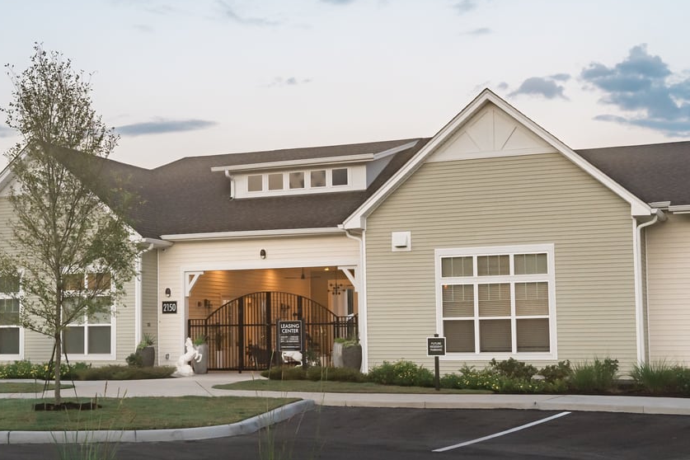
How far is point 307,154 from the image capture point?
109 ft

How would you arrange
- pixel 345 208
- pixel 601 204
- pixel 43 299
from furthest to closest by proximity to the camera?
pixel 345 208 → pixel 601 204 → pixel 43 299

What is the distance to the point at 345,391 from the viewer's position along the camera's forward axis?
22.2 metres

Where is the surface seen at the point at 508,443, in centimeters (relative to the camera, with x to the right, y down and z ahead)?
(228, 299, 1542)

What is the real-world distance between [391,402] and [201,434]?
5661 millimetres

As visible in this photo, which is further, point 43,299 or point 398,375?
point 398,375

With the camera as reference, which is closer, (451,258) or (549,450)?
(549,450)

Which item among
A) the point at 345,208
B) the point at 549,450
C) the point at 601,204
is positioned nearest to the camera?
the point at 549,450

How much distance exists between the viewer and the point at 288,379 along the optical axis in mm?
24693

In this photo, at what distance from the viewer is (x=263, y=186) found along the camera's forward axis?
105 ft

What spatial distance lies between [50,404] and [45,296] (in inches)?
78.2

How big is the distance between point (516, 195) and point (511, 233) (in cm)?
86

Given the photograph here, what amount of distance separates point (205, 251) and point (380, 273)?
5.72 meters

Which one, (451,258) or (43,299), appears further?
(451,258)

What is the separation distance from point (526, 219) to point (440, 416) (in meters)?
7.50

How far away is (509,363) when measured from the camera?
24.0m

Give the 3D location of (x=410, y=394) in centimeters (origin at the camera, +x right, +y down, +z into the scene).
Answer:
(126, 322, 2144)

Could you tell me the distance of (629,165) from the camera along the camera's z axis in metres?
28.7

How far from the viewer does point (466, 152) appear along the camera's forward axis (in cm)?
2545

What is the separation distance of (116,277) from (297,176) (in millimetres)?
12036

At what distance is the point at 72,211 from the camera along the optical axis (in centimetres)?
1899

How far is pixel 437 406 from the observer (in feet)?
65.7

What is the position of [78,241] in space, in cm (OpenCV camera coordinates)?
(-469, 20, 1902)
